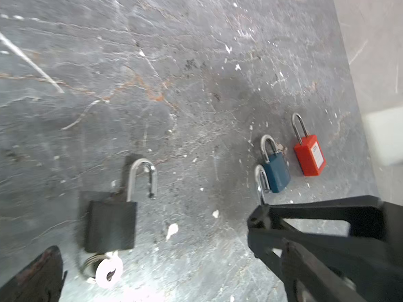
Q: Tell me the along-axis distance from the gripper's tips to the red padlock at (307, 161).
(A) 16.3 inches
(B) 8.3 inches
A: B
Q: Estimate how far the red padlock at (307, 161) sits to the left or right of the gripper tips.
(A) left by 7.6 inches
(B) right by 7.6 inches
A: B
